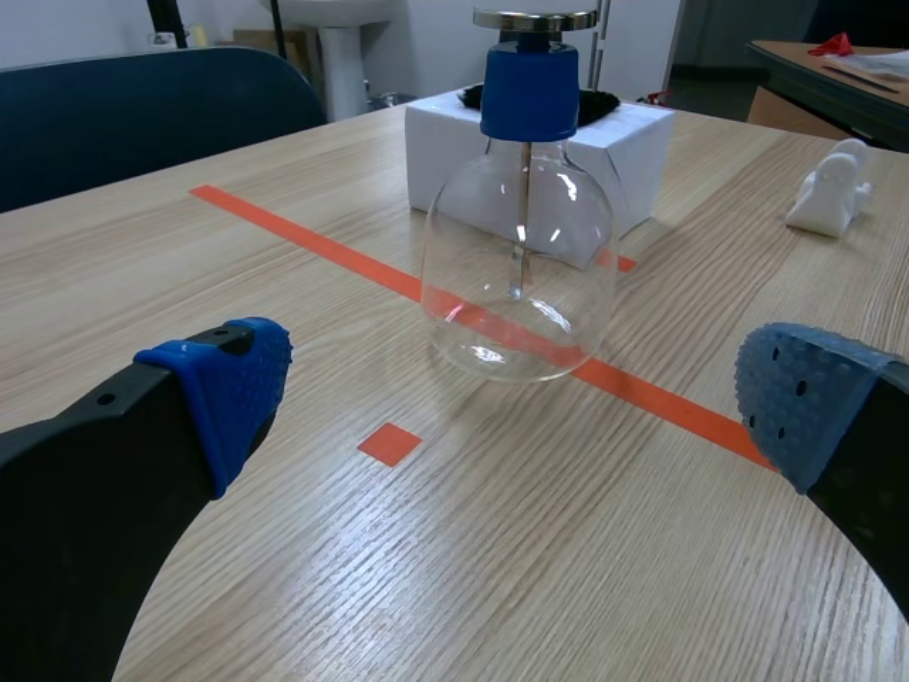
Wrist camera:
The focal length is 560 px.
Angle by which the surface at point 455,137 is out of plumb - 0 degrees
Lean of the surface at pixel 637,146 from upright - 3 degrees
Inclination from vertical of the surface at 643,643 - 90 degrees
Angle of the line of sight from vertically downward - 54 degrees
